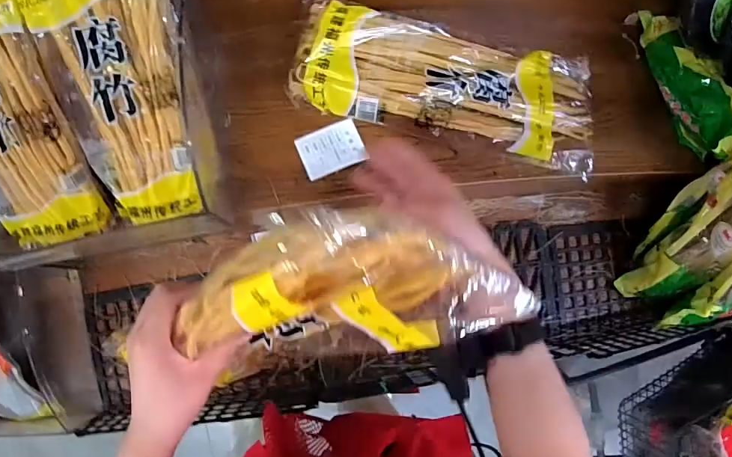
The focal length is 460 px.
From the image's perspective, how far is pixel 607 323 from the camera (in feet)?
2.287

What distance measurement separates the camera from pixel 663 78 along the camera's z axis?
1.761ft

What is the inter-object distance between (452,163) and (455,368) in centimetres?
27.5

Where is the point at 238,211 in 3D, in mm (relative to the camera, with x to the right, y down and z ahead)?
(-155, -24, 553)

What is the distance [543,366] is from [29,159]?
540 mm

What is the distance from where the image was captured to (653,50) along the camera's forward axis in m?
0.572

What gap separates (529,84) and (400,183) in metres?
0.240

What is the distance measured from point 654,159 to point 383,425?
1.798 feet

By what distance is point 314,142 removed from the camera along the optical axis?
0.543 meters

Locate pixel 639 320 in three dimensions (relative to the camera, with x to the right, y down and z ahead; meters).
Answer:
(0.492, 0.149, 0.712)

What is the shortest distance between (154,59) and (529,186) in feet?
1.853

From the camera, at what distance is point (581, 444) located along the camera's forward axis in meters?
0.307

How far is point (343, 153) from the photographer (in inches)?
21.52

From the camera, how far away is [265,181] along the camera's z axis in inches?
21.51

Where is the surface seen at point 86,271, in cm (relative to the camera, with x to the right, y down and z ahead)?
(-45.7, 5.5, 65.5)

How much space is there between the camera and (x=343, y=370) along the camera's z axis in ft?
2.138

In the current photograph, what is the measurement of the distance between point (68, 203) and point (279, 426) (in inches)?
14.23

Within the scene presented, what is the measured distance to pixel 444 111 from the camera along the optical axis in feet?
1.698
